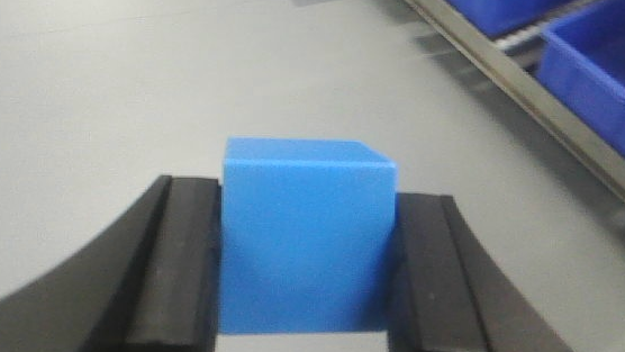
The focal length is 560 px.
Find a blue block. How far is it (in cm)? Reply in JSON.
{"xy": [308, 205], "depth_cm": 10.9}
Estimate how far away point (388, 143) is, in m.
1.505
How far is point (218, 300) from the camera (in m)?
0.115
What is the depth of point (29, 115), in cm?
144.5
